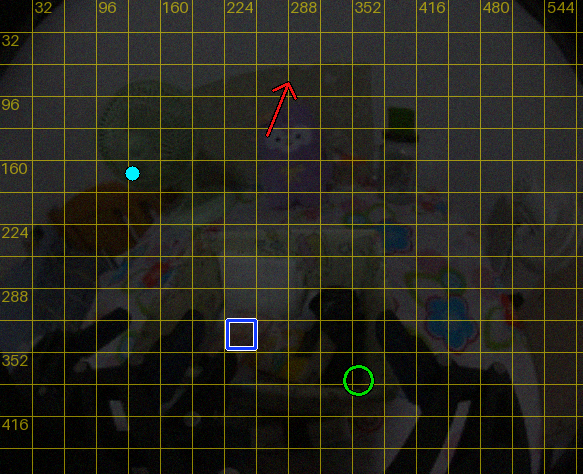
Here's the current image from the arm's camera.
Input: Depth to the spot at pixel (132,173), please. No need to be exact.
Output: Roughly 12 inches.
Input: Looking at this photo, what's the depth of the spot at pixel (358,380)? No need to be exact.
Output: Roughly 7 inches.
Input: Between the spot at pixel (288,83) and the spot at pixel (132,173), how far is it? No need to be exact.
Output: Roughly 15 inches.
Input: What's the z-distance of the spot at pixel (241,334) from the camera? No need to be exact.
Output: Roughly 9 inches.
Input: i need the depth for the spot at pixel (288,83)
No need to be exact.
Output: Roughly 15 inches.
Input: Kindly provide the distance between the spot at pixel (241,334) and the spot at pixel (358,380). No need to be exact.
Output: Roughly 5 inches.
